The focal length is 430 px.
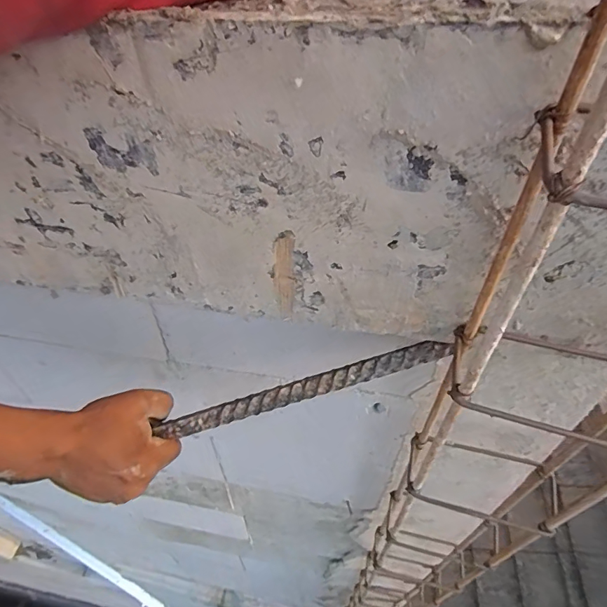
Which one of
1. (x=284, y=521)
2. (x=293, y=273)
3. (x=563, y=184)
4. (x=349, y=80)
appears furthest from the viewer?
(x=284, y=521)

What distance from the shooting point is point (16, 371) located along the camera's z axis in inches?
23.58

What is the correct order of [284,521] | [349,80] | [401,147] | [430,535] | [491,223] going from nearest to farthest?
1. [349,80]
2. [401,147]
3. [491,223]
4. [430,535]
5. [284,521]

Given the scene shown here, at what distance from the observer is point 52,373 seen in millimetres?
613

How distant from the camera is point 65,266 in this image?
0.382 metres

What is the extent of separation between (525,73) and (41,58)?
26.7 centimetres

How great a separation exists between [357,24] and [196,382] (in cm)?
44.9

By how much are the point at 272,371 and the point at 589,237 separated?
1.175 feet

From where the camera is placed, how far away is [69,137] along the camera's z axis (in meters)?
0.276

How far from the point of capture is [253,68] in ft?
0.734

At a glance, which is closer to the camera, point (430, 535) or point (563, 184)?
point (563, 184)

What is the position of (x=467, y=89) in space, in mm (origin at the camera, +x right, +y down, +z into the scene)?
(83, -110, 215)

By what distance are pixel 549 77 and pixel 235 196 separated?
0.623 feet

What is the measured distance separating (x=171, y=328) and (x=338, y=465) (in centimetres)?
36.7

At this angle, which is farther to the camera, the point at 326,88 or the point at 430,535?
the point at 430,535

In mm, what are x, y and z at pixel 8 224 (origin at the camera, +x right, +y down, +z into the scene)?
(-256, -68, 355)

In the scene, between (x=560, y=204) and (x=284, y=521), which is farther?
(x=284, y=521)

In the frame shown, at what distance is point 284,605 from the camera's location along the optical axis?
187.8 centimetres

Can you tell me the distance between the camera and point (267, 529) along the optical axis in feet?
3.476

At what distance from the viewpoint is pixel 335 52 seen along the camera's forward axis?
0.212 meters

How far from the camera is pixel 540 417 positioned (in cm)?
49.7

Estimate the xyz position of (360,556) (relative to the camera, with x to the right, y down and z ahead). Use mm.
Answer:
(132, 591, 1044)

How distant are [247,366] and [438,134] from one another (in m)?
0.367
